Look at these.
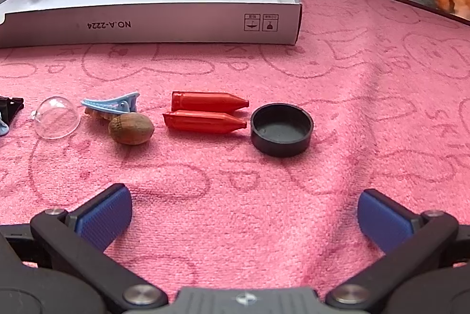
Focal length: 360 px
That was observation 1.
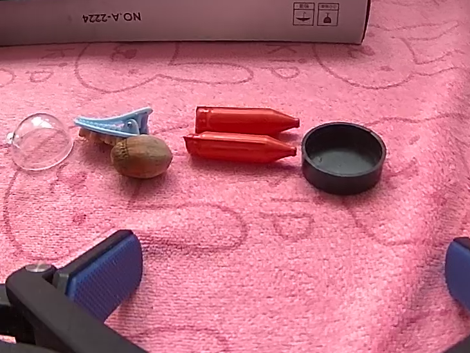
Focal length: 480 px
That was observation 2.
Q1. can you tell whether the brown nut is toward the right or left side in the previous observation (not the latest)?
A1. left

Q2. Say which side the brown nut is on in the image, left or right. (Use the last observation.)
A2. left

